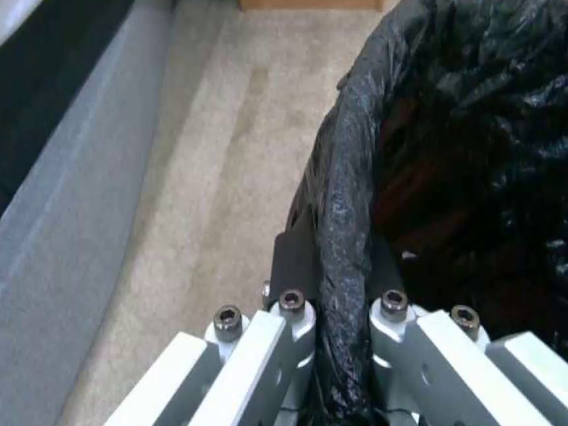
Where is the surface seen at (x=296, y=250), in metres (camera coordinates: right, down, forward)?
(0.005, 0.010, 0.115)

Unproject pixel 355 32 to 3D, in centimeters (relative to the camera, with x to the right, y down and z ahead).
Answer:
(18.4, -34.8, 82.6)

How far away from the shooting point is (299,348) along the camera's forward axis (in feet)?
0.300

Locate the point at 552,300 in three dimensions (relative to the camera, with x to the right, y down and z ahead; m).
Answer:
(0.175, 0.043, 0.200)

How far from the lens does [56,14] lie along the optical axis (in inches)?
16.83

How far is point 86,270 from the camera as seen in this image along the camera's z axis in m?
0.478

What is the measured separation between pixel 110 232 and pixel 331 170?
517mm

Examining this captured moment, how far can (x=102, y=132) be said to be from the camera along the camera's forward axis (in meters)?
0.517

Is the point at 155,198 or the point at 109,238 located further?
the point at 155,198

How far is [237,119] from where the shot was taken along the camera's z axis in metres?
0.715

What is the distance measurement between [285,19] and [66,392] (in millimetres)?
789

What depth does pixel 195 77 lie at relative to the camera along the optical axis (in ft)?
2.625

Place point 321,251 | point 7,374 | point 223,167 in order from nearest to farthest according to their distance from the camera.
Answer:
point 321,251 → point 7,374 → point 223,167

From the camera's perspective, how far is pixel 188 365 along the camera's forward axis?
79mm

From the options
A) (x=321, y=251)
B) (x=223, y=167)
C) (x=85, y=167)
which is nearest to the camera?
(x=321, y=251)

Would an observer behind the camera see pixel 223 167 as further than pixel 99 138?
Yes

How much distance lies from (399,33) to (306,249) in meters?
0.081

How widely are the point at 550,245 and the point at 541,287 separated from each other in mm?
24

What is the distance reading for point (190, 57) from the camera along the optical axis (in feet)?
2.758

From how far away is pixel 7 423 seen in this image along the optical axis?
38.3 cm

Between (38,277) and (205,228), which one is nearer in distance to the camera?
(38,277)

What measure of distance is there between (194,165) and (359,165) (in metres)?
0.592

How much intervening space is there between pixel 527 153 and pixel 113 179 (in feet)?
1.833
